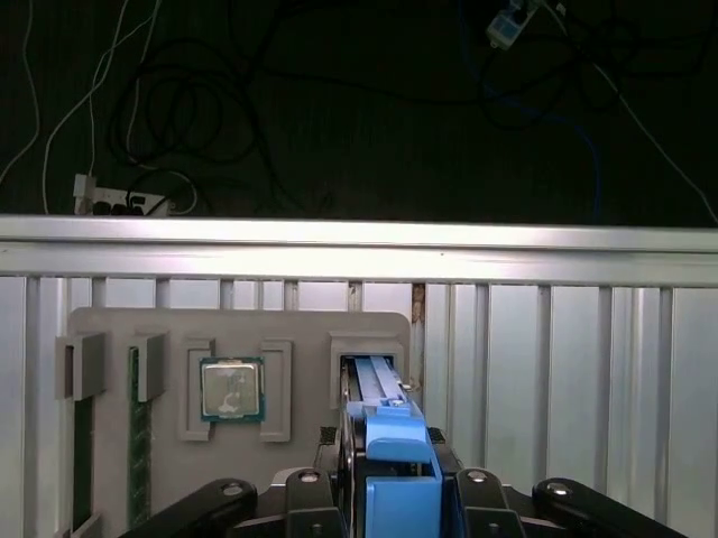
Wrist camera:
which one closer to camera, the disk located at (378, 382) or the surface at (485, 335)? The disk located at (378, 382).
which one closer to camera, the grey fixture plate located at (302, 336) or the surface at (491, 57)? The grey fixture plate located at (302, 336).
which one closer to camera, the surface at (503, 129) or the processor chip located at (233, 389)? The processor chip located at (233, 389).
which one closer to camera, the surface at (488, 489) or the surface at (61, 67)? The surface at (488, 489).
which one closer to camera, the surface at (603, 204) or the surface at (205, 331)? The surface at (205, 331).
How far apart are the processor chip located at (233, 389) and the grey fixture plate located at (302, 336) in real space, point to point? About 1.9 in.
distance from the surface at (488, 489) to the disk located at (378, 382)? About 3.2 in.
